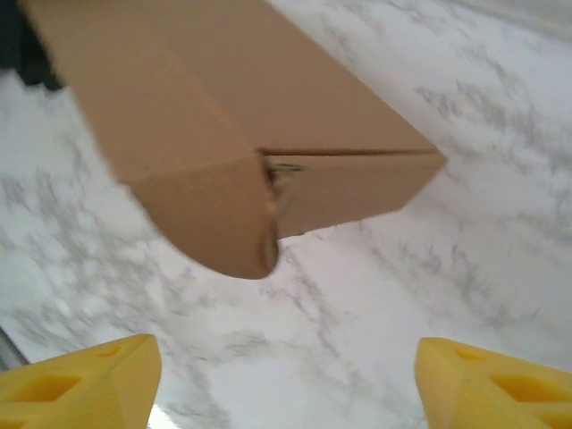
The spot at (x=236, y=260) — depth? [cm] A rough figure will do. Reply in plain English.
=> The depth is 12 centimetres.
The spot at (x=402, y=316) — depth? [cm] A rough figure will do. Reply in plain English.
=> The depth is 35 centimetres.
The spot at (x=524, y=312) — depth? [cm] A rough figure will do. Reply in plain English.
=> The depth is 33 centimetres.
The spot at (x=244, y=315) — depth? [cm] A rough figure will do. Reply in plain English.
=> The depth is 36 centimetres.
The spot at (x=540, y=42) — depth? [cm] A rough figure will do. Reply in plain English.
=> The depth is 46 centimetres.
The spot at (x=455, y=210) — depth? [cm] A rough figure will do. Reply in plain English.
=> The depth is 38 centimetres.
